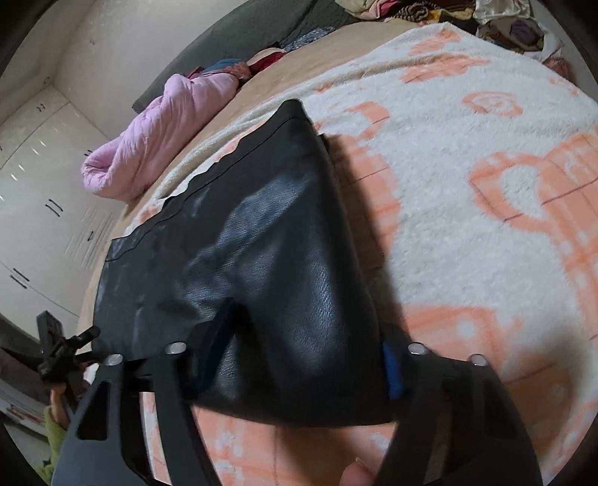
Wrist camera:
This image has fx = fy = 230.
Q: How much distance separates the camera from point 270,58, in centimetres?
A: 112.1 cm
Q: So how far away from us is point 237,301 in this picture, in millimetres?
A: 121 mm
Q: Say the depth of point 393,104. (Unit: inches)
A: 7.8 in
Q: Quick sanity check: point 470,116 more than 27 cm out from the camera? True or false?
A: false
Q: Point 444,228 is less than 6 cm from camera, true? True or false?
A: false
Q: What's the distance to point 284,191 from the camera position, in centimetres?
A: 12.9 cm
